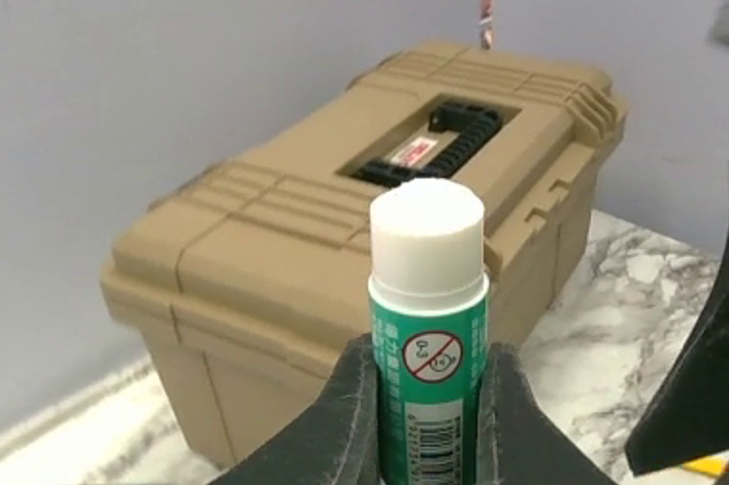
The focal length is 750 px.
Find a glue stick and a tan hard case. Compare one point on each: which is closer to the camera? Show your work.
Glue stick: at (426, 223), depth ≈ 11.1 cm
Tan hard case: at (240, 275), depth ≈ 44.4 cm
Comparison: 11.1 < 44.4
Closer to the camera: glue stick
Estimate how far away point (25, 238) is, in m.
0.589
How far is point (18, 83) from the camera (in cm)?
54.6
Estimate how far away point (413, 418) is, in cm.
12.6
